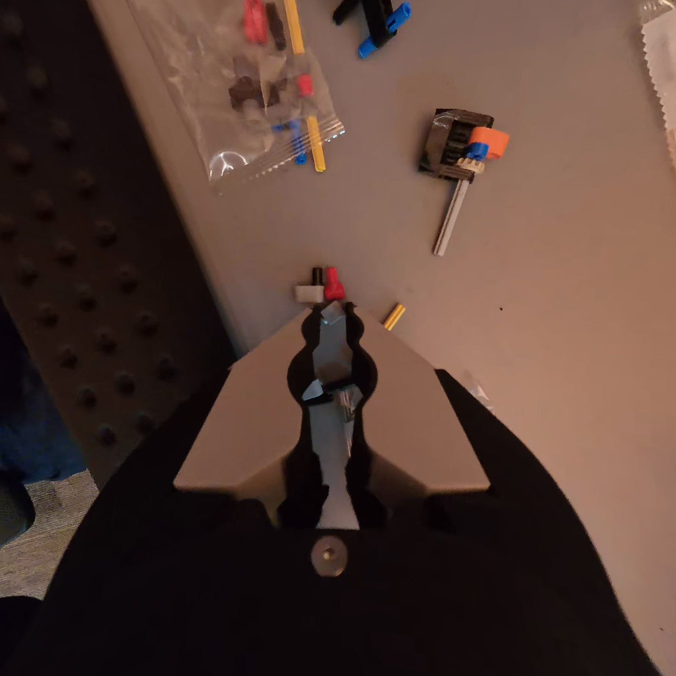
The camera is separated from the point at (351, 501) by 16.9 cm.
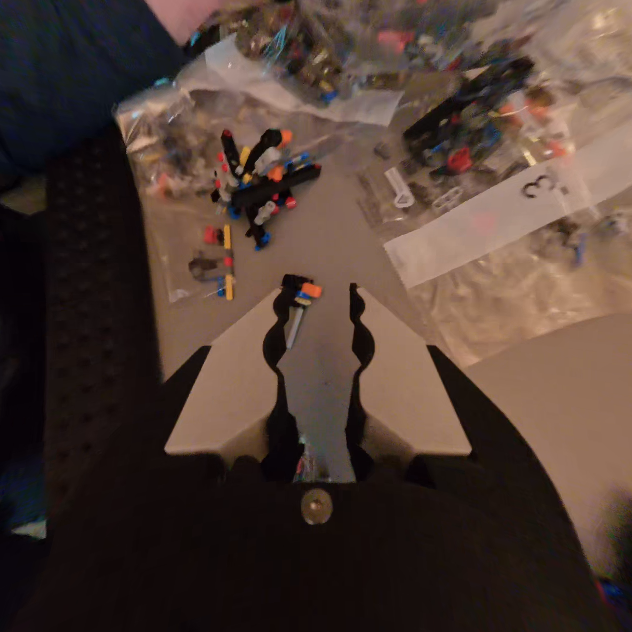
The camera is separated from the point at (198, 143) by 27.1 cm.
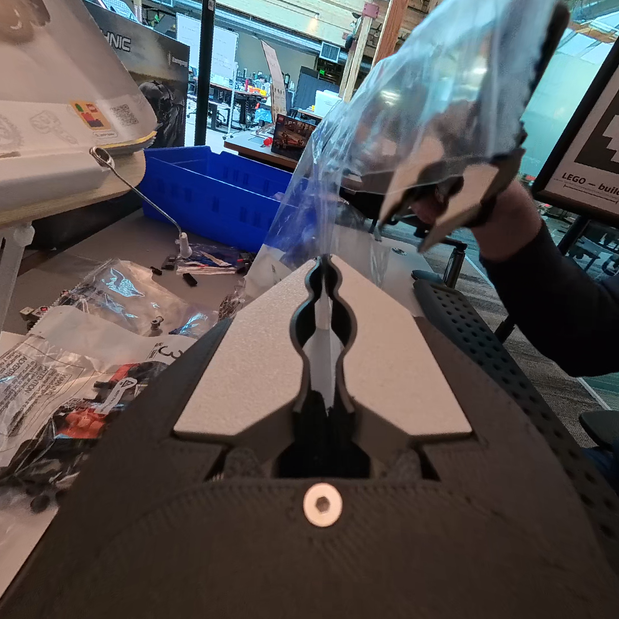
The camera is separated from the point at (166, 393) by 7.5 cm.
